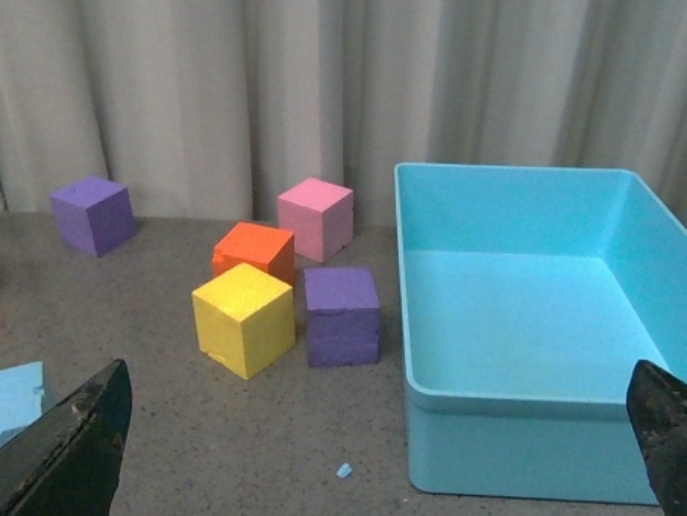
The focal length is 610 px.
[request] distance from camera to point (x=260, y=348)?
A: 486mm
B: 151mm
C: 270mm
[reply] A
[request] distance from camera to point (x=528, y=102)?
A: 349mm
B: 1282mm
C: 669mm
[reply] C
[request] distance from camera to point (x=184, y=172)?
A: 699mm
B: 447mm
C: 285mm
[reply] A
